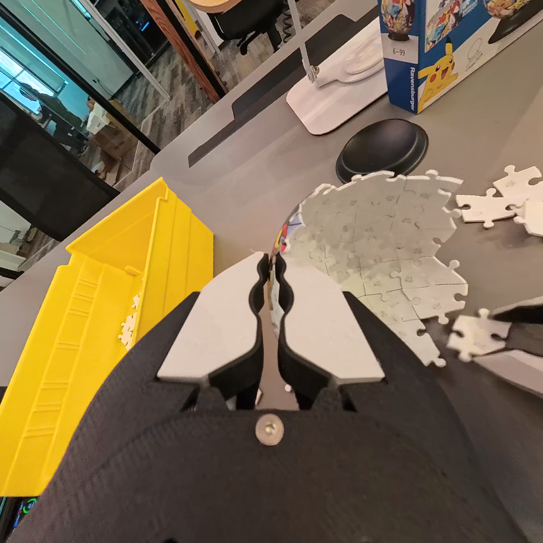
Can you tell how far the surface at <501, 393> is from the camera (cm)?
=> 13.7 centimetres
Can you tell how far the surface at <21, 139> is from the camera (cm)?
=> 78.1 centimetres
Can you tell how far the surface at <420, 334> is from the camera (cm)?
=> 16.6 centimetres
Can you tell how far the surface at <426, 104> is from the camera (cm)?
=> 24.0 centimetres
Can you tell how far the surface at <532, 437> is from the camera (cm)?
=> 12.4 centimetres
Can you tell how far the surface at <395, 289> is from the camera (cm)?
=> 18.0 centimetres
